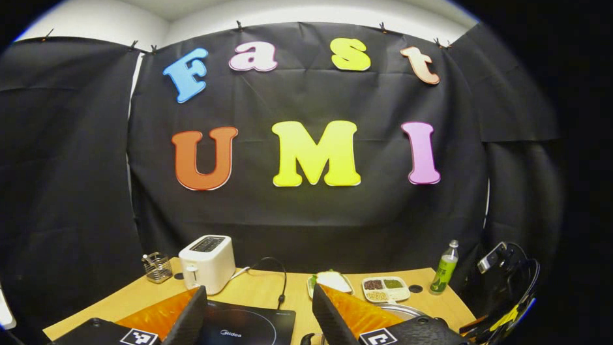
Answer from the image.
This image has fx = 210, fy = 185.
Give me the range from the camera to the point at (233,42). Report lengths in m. The depth is 0.804m.
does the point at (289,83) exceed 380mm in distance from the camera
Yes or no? Yes.
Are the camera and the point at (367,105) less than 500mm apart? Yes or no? No.
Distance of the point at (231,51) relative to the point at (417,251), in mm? 1313mm or so.
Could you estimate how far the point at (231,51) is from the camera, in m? I'd estimate 0.800m.
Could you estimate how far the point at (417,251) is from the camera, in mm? The camera is 751mm from the point at (417,251).
